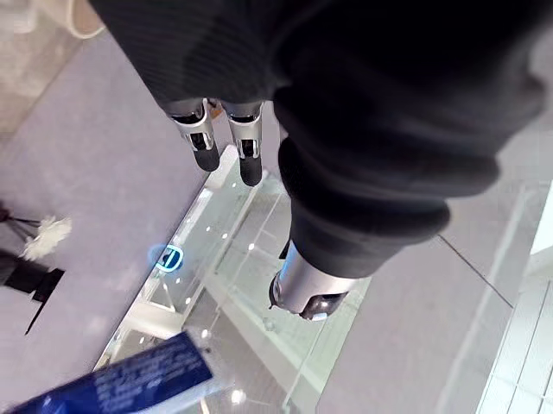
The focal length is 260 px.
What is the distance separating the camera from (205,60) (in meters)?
0.065

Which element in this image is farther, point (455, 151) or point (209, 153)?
point (209, 153)

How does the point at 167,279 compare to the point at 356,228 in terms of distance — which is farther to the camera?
the point at 167,279

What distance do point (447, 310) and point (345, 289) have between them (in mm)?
1039

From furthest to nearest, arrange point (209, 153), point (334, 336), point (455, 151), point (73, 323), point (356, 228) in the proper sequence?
point (334, 336) → point (73, 323) → point (209, 153) → point (356, 228) → point (455, 151)

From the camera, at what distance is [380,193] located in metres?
0.063

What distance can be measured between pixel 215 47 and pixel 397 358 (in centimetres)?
103.9

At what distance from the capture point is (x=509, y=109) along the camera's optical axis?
0.150 feet

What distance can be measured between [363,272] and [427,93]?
9.9 centimetres

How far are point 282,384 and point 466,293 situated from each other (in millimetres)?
787

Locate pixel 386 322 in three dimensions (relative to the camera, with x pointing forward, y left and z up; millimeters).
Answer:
(836, -330, -335)

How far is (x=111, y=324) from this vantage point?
0.505 meters

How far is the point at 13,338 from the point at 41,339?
3.8cm

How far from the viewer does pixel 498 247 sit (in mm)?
1055

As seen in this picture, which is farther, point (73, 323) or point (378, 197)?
point (73, 323)

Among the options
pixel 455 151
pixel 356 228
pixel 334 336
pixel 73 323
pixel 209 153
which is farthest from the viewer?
pixel 334 336

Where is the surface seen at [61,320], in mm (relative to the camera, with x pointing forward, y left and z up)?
(465, 391, -183)

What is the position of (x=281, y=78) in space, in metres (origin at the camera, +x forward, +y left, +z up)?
(0.060, 0.000, 0.032)

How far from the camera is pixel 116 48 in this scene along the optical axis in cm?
45.8

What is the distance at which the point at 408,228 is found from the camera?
0.246 ft

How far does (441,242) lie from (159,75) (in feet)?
3.390

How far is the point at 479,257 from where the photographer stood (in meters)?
0.994

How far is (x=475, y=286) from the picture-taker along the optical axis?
3.436 feet
